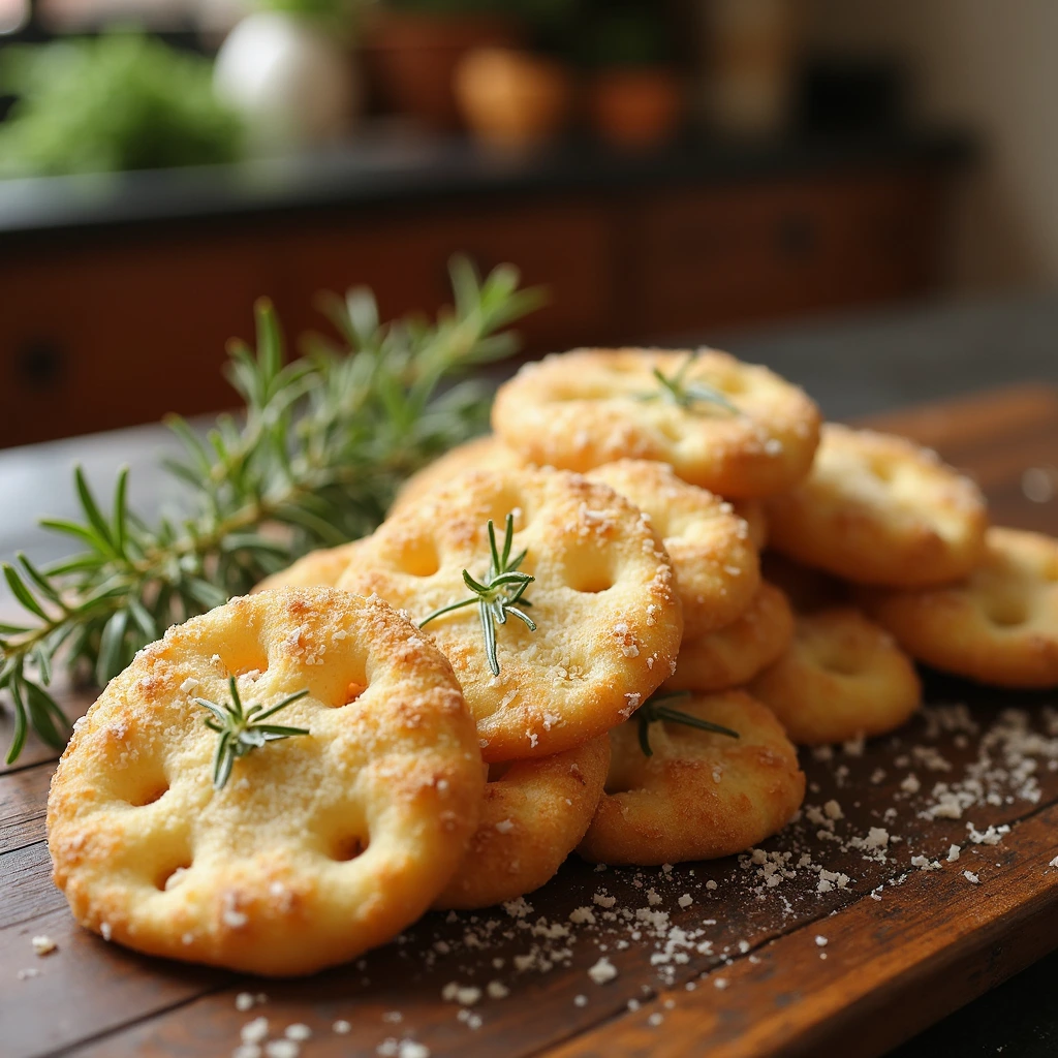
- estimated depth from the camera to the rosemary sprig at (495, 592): 30 centimetres
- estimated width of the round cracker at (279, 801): 6 centimetres
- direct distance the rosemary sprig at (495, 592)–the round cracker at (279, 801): 5 centimetres
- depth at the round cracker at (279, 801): 28 centimetres
